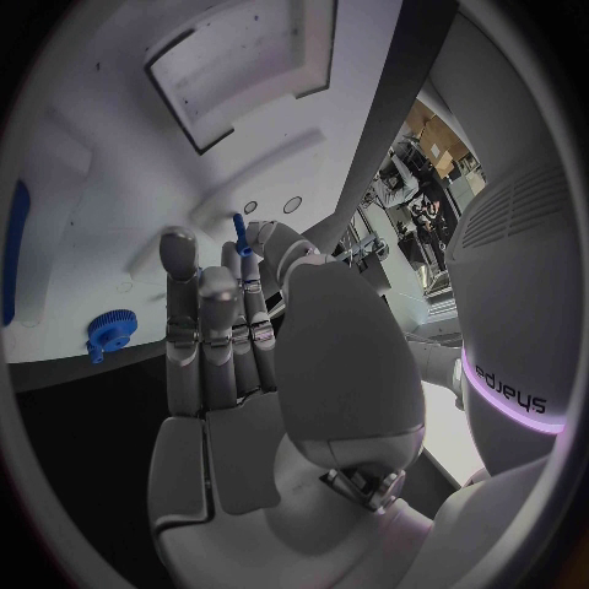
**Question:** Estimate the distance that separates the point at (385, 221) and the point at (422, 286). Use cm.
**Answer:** I get 148.1 cm.

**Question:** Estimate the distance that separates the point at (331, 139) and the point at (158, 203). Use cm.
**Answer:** I get 13.4 cm.

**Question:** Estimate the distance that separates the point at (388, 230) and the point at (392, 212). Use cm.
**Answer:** I get 36.5 cm.

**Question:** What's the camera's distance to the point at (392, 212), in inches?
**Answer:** The point at (392, 212) sits about 97.3 in away.

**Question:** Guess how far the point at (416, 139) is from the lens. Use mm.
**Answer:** About 1517 mm from the camera.

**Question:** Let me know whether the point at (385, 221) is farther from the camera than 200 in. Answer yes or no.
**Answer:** no

